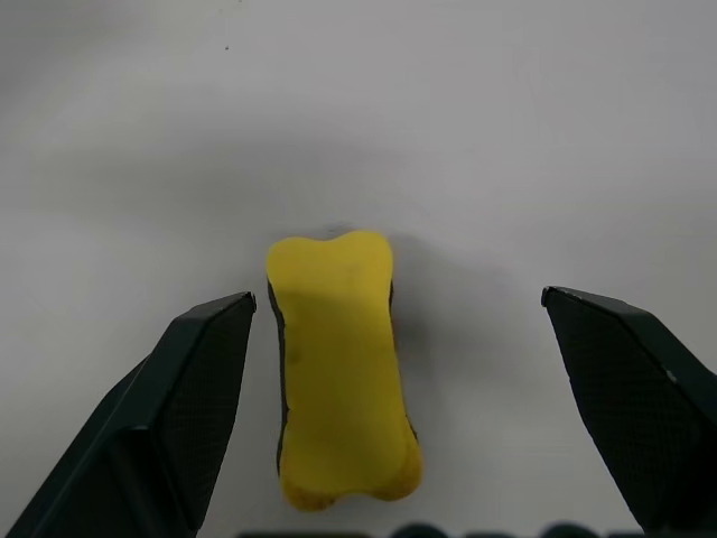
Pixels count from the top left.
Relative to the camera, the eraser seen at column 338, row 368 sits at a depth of 11.5 centimeters.
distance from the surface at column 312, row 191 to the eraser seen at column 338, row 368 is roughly 6.9 centimeters
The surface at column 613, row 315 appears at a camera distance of 7.8 centimeters.
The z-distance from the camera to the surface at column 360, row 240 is 13.1 centimeters.
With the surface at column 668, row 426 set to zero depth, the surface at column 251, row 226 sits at 8.8 centimeters.
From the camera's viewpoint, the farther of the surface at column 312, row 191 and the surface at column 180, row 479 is the surface at column 312, row 191.
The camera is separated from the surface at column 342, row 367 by 11.5 centimeters.
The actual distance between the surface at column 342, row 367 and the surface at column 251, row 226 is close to 6.3 centimeters.
